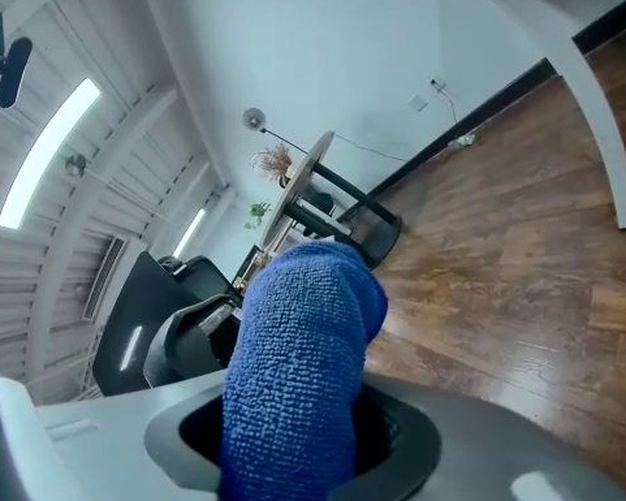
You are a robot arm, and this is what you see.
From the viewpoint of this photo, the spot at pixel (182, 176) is 312 cm away.
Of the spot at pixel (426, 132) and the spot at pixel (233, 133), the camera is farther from the spot at pixel (233, 133).
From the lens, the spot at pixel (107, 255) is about 194 cm away.
